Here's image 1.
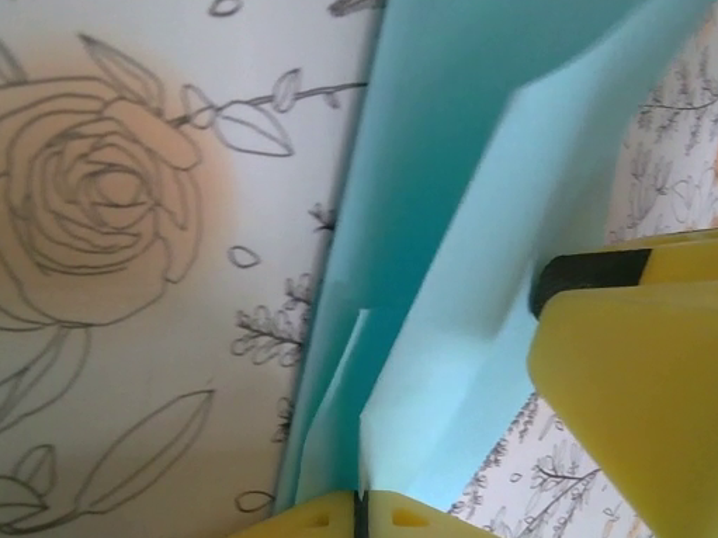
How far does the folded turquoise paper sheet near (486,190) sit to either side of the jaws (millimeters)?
24 mm right
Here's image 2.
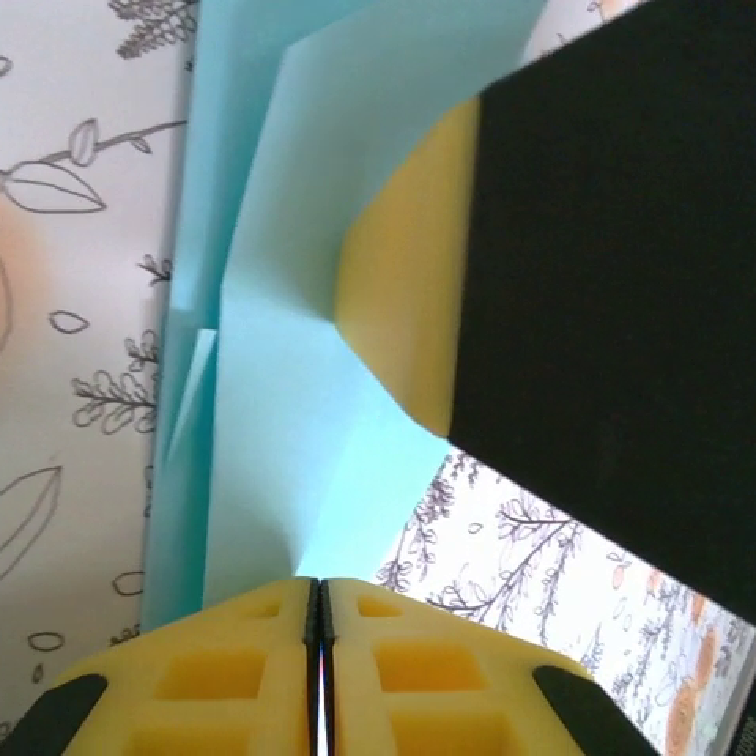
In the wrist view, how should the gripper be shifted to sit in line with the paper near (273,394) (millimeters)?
8 mm left and 27 mm up
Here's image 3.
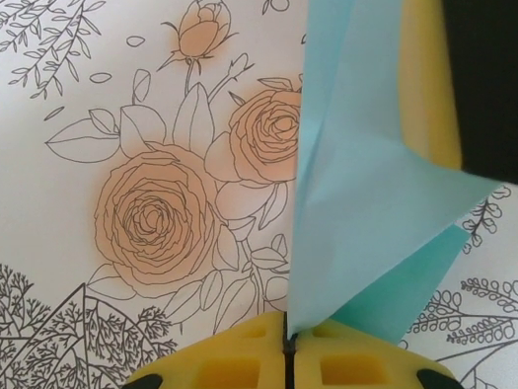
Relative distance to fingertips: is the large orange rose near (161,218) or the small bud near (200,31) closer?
The large orange rose
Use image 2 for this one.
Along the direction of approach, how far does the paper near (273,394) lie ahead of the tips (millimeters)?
About 18 mm
